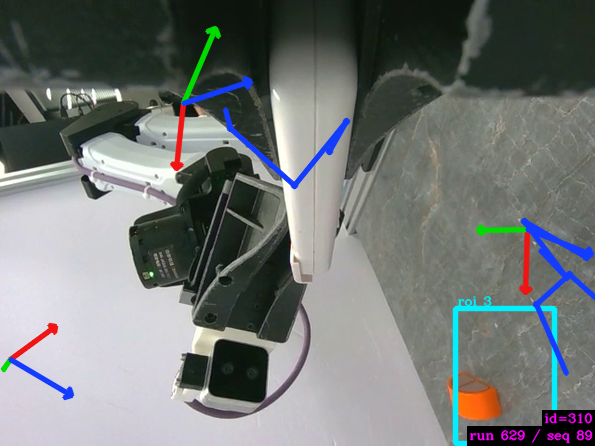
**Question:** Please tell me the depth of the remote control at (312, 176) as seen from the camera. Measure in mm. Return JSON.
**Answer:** {"estimate_mm": 99}

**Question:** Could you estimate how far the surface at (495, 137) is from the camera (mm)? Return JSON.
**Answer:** {"estimate_mm": 355}

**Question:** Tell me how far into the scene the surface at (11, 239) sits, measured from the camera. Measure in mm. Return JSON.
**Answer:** {"estimate_mm": 773}

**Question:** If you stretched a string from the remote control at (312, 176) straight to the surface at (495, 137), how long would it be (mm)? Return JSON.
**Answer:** {"estimate_mm": 316}

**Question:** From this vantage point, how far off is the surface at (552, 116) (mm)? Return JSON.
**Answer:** {"estimate_mm": 292}

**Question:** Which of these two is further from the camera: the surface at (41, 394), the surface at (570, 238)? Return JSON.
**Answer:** {"estimate": "surface at (41, 394)"}

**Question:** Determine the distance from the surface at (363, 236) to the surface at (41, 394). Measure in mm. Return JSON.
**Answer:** {"estimate_mm": 601}

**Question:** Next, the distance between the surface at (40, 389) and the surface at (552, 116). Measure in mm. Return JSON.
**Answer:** {"estimate_mm": 792}

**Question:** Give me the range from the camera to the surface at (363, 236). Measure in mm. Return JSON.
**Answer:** {"estimate_mm": 746}

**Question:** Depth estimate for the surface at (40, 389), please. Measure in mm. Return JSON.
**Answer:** {"estimate_mm": 658}

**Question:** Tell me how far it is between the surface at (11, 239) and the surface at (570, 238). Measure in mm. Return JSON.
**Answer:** {"estimate_mm": 892}

